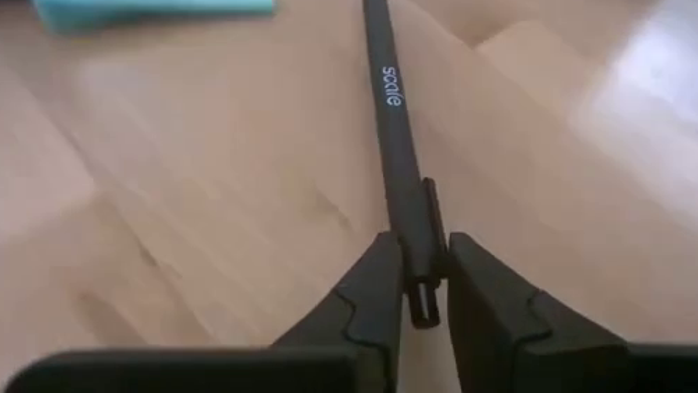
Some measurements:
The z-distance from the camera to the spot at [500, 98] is 0.16 metres.
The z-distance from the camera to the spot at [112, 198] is 0.12 metres.
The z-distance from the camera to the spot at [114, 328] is 0.10 metres.
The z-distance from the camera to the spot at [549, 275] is 0.12 metres.
